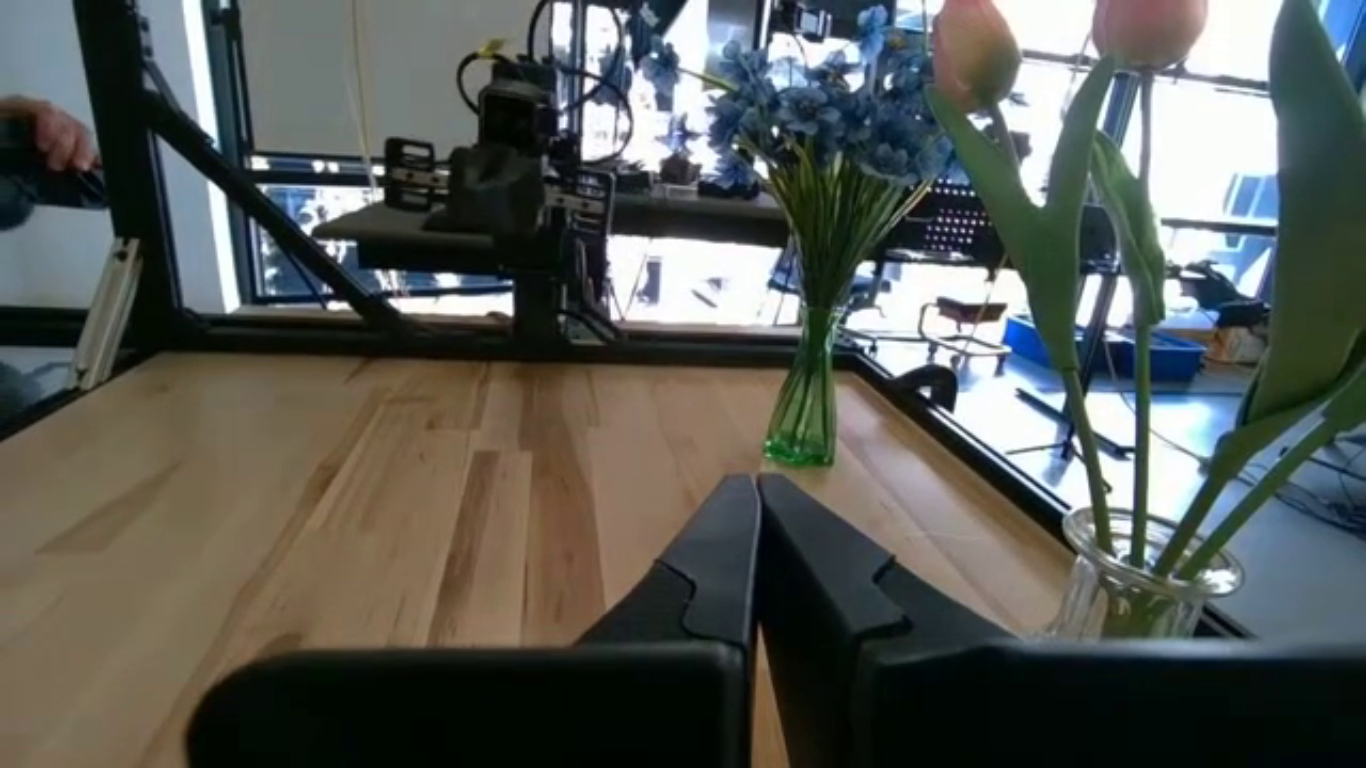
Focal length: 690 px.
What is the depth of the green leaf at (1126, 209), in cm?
24.2
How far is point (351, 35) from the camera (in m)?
2.611
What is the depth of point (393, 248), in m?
1.050
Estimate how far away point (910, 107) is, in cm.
44.0
